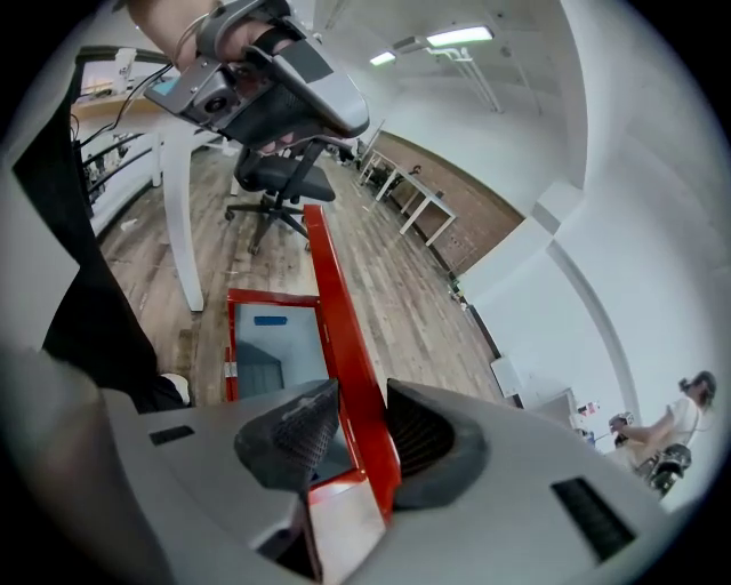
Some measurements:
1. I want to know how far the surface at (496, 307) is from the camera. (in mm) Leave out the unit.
2030
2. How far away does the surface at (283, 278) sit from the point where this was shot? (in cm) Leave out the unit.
96.0
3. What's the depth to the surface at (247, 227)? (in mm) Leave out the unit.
1017
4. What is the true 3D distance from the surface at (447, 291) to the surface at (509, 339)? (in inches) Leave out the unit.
42.4
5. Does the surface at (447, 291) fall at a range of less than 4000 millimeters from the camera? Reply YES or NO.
YES.
